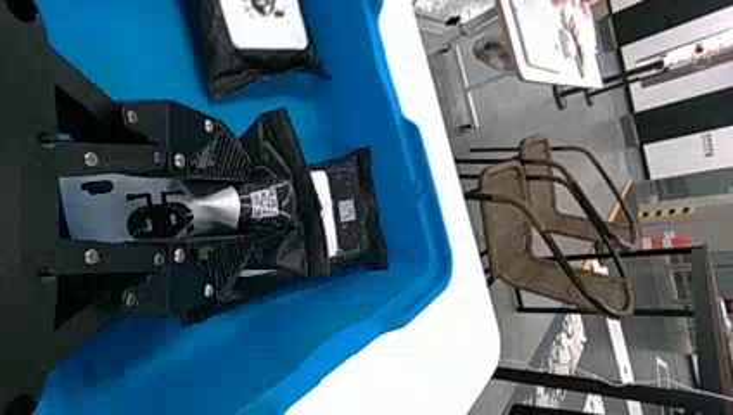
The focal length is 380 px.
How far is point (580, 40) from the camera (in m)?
1.43
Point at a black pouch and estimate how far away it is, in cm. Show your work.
Location: (260, 47)
Opposite edges: (206, 48), (309, 39)
Size in the image = √((309 - 206)² + (48 - 39)²) = 103 px
Physical size ≈ 6.9 cm
Depth = focal length × physical size / size in the image = 380 × 6.9 / 103 = 25.5 cm
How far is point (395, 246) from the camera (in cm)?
28.4
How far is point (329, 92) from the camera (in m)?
0.29
